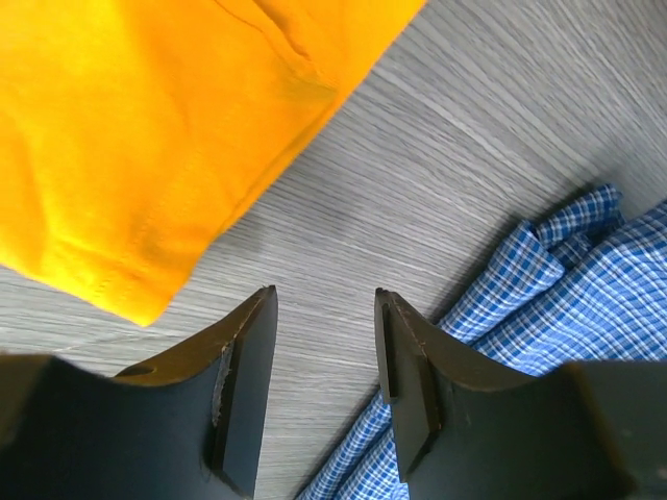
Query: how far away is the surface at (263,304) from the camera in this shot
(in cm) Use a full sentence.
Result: Along the camera's viewing axis, the surface at (263,304) is 12.1 centimeters out.
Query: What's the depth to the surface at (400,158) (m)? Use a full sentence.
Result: From where the picture was taken, the surface at (400,158) is about 0.162 meters away.
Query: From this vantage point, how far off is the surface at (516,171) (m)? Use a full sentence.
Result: The estimated depth of the surface at (516,171) from the camera is 0.187 meters.
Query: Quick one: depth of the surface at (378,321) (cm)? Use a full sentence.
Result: Relative to the camera, the surface at (378,321) sits at a depth of 14.2 centimeters.
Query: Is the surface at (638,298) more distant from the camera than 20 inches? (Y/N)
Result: N
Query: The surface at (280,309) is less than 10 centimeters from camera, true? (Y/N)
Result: N
